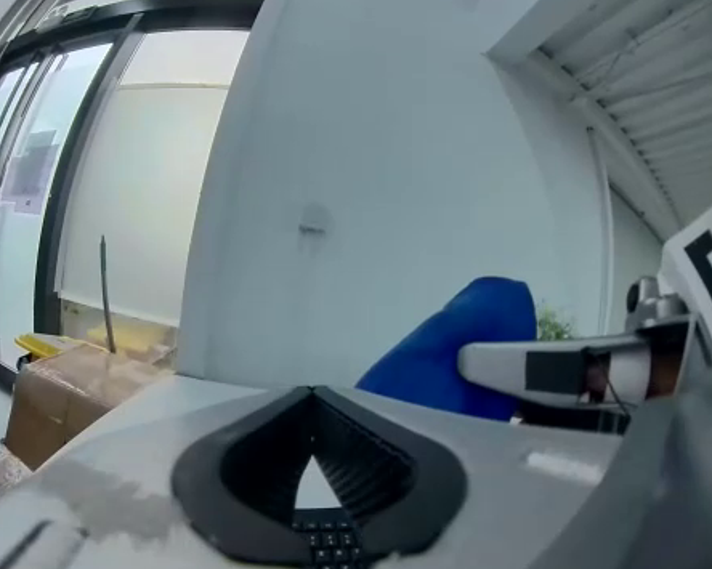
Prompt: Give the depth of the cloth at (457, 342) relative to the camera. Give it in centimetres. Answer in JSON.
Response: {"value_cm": 16.0}

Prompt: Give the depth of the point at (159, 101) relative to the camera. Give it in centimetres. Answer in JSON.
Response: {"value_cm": 75.8}

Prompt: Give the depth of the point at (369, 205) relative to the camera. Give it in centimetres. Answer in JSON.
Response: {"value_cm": 77.5}

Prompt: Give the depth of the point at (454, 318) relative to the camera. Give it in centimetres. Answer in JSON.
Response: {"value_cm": 16.8}

